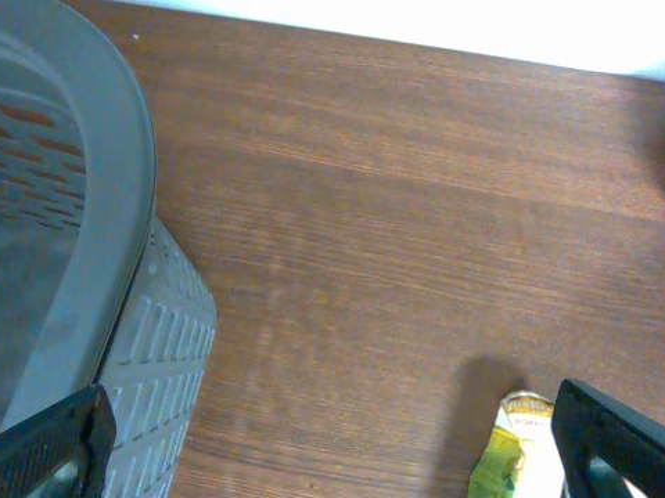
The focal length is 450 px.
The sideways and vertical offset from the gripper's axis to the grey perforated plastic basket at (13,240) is 28.1 cm left and 9.0 cm down.
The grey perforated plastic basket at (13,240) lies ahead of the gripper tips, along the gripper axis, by 27.9 cm.
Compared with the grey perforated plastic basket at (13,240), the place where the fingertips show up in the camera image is lower.
